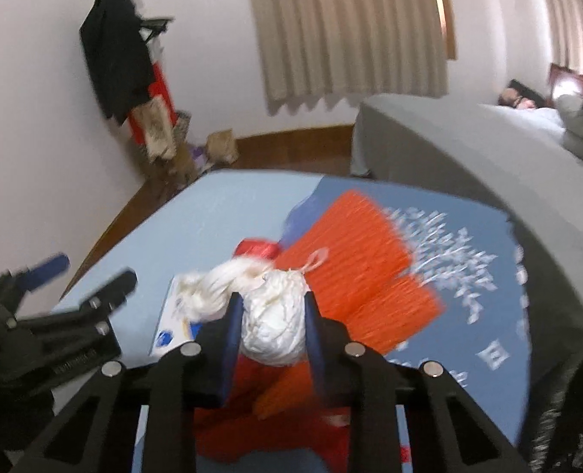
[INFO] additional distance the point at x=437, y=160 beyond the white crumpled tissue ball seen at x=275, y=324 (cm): 65
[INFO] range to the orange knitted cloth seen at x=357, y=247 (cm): 18
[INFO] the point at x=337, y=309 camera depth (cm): 16
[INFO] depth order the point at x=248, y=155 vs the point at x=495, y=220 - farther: point at x=248, y=155
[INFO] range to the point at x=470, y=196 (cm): 60
